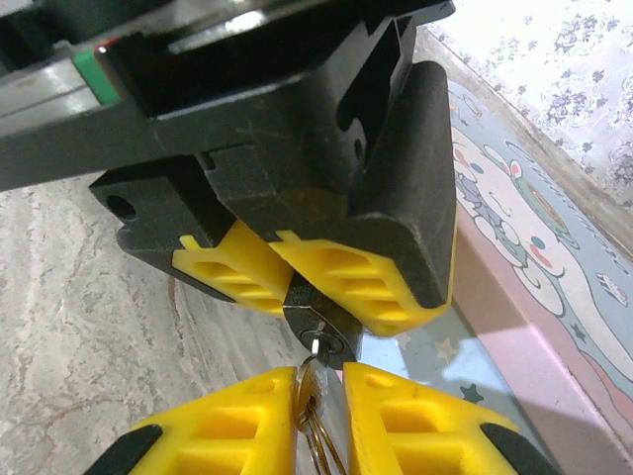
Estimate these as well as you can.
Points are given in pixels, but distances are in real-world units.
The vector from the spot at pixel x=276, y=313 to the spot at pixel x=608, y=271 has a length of 139 millimeters.
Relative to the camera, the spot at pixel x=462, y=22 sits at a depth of 558 millimeters.
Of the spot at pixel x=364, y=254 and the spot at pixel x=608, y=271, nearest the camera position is the spot at pixel x=364, y=254.
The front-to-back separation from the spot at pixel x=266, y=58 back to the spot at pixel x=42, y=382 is 70 millimeters.
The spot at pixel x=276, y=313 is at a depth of 106 millimeters.
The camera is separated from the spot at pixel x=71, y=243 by 146 millimeters.
